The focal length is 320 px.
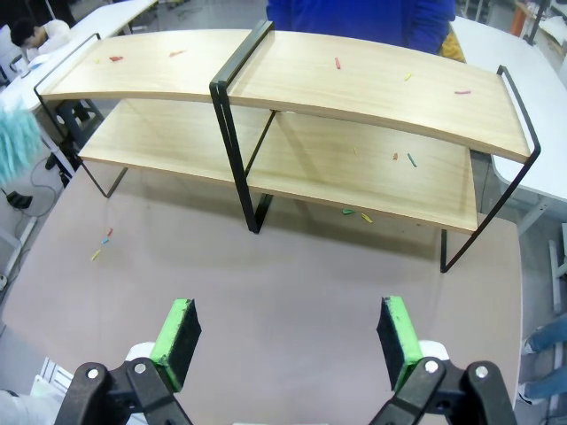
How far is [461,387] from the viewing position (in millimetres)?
83

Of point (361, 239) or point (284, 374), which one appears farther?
point (361, 239)

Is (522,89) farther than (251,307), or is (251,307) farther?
(522,89)

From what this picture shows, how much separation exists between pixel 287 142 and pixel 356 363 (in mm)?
419

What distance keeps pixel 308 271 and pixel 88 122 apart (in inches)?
98.43

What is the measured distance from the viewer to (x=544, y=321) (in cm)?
119.7

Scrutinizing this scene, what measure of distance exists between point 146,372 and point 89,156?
660 mm

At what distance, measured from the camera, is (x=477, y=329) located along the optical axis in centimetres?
51.9

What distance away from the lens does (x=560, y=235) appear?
143.4 cm

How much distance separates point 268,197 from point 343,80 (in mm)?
368

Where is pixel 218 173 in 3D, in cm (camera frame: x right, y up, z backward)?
(-11.4, 7.8, -54.5)

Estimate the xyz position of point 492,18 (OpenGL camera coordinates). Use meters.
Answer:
(2.872, 2.766, -3.100)

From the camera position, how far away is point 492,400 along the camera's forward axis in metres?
0.070

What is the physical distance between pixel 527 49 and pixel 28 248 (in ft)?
10.538

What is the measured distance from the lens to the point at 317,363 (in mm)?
520

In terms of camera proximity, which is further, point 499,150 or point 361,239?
point 361,239

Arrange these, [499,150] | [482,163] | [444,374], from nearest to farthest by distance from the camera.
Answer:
[444,374], [499,150], [482,163]

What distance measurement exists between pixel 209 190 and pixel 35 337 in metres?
0.560

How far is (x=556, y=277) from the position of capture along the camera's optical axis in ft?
4.159

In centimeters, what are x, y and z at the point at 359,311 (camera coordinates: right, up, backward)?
(13.9, -17.1, -56.4)

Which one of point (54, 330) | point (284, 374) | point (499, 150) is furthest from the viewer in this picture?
point (54, 330)

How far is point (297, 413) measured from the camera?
475 millimetres

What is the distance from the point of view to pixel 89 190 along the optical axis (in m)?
0.756
